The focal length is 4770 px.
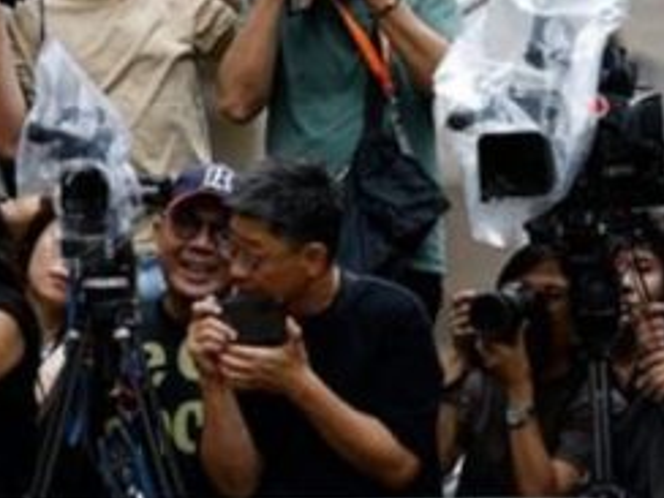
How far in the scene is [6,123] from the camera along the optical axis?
1174 cm

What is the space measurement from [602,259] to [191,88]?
1.67m

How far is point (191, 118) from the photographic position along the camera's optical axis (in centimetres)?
1207

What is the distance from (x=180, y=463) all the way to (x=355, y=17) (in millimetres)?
1529

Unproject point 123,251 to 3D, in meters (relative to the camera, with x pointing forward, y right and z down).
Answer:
(10.56, -0.46, 0.01)

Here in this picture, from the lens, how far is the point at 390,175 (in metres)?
11.6

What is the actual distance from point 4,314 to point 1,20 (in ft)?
4.19

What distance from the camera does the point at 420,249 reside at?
11698 millimetres

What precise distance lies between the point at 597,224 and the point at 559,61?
0.40 metres

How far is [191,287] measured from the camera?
35.8ft

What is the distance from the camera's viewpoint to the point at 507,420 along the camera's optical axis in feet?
37.4

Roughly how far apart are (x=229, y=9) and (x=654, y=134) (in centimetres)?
156

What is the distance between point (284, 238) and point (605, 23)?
105cm

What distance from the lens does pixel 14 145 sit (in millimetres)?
11735

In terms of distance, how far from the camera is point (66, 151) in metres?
10.9

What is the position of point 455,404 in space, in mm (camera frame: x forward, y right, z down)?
(11601, 300, 377)

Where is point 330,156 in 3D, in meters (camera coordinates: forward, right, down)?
(11.75, 0.00, -0.23)

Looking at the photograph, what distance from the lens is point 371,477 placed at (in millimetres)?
10522
